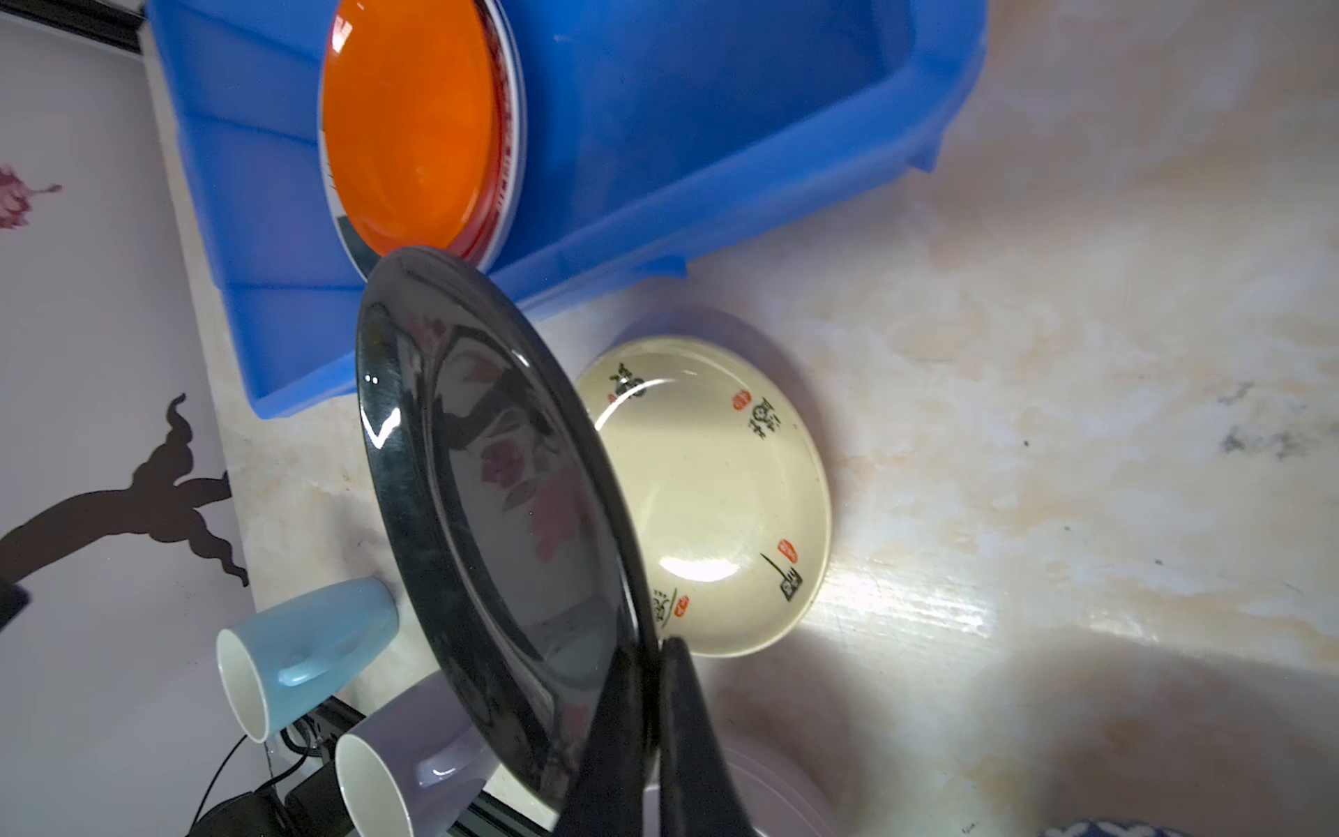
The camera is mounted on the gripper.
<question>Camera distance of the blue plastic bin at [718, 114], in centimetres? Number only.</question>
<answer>20.4</answer>
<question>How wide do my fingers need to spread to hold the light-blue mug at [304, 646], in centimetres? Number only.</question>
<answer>7.5</answer>
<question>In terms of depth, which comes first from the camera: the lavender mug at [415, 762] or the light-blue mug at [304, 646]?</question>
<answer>lavender mug</answer>
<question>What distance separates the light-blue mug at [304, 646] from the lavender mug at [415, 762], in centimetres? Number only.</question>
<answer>12.8</answer>
